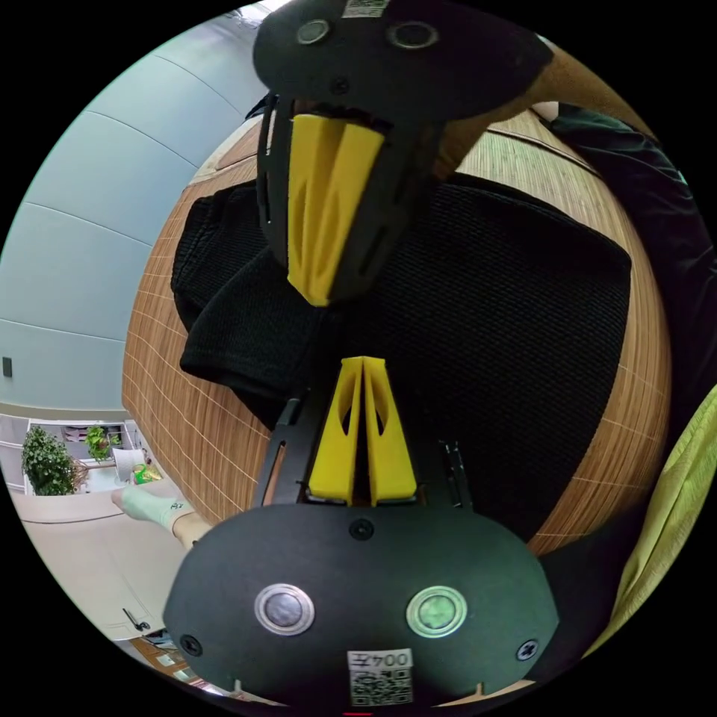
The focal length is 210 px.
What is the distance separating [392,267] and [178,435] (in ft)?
1.594

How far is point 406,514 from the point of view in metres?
0.048

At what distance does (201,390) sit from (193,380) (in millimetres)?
36

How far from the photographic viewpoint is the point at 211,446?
28.1cm

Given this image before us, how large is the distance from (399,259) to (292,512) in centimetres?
14.9

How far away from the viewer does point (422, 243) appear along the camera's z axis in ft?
0.419

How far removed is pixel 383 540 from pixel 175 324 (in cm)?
53.6

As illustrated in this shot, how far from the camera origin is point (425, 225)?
0.411 ft

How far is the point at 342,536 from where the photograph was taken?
4.4 cm

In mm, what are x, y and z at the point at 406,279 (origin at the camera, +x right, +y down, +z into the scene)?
(30, -56, 132)

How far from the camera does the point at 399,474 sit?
0.066 m

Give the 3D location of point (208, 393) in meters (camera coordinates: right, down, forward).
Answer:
(-0.250, 0.047, 0.290)

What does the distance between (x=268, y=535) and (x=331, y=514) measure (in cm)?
1.9

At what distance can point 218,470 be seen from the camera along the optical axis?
0.273m

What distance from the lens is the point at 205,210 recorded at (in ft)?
0.781

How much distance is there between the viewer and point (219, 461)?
0.893 feet

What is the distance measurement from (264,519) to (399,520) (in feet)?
0.123

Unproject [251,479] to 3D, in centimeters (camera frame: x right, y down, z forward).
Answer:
(-15.6, 16.2, 24.8)
